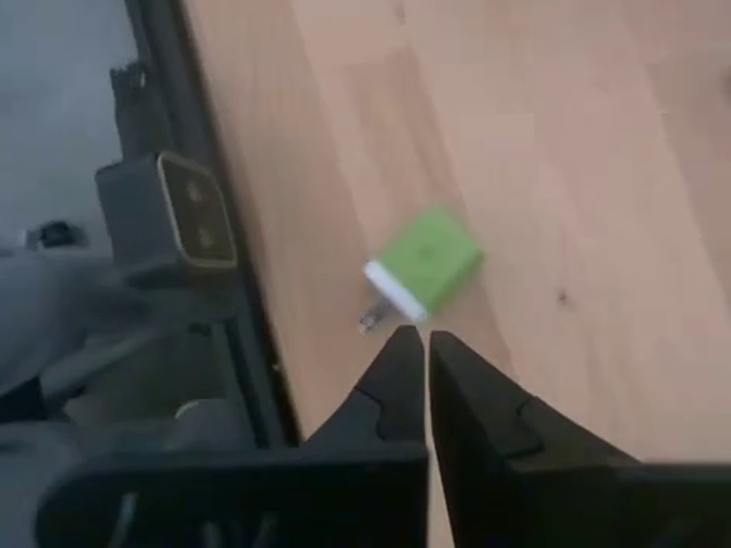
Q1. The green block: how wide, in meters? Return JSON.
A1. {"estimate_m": 0.038}

